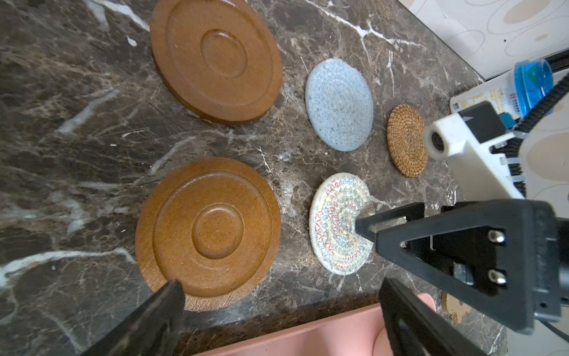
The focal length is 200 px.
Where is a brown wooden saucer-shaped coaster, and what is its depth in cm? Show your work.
Location: (208, 239)
Opposite edges: (148, 198), (270, 267)
Apparent span = sqrt((270 - 148)^2 + (267 - 198)^2) = 140 px
Physical span: about 10.7 cm
Depth = focal length * physical span / apparent span = 200 * 10.7 / 140 = 15.3 cm
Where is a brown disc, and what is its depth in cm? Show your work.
Location: (212, 41)
Opposite edges: (155, 61), (280, 61)
Apparent span = 280 - 155 = 125 px
Physical span: about 10.6 cm
Depth = focal length * physical span / apparent span = 200 * 10.6 / 125 = 17.0 cm
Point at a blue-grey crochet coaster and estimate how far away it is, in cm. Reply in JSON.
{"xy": [336, 94], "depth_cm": 23.6}
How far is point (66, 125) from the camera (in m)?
0.13
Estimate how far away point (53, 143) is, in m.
0.12
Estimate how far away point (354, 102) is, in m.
0.25
